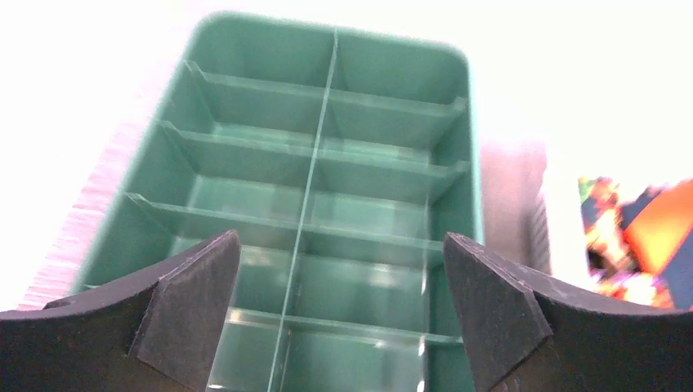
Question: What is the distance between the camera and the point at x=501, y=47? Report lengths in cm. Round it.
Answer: 43

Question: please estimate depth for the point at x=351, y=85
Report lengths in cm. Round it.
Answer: 35

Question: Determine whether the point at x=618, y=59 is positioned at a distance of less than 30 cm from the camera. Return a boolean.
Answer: false

